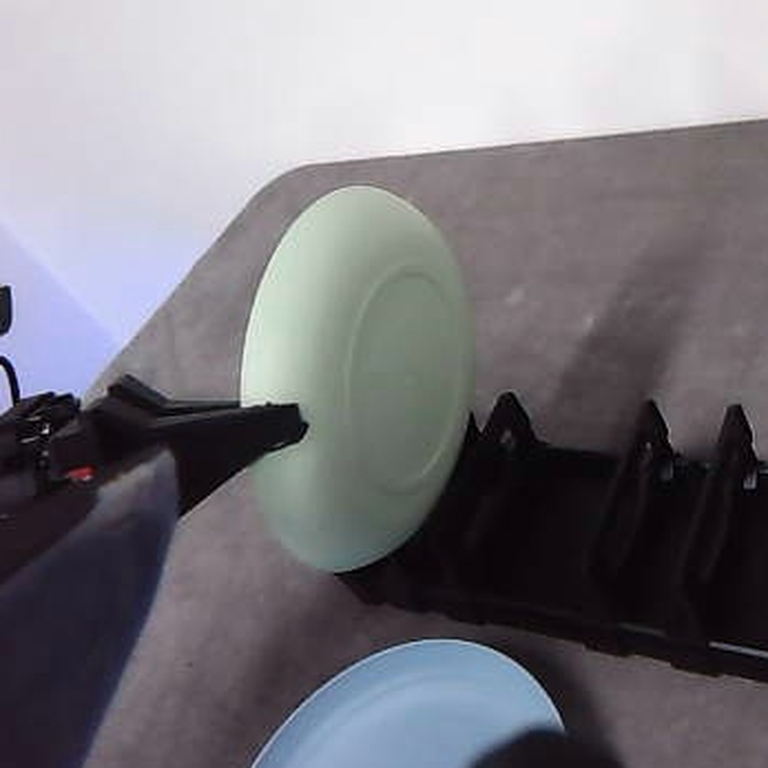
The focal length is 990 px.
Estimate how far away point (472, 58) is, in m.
0.92
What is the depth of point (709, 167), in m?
0.81
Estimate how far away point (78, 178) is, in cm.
132.2
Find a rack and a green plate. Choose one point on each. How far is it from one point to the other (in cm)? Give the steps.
Rack: pixel (689, 552), depth: about 46.7 cm
Green plate: pixel (359, 375), depth: about 47.5 cm
Offset in the image plane: about 17.6 cm
Depth offset = 47.5 - 46.7 = 0.8 cm
Total distance = sqrt(offset in the image plane^2 + depth offset^2) = sqrt(17.6^2 + 0.8^2) = 17.6 cm
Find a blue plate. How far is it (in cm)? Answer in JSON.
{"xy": [403, 735], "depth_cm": 54.6}
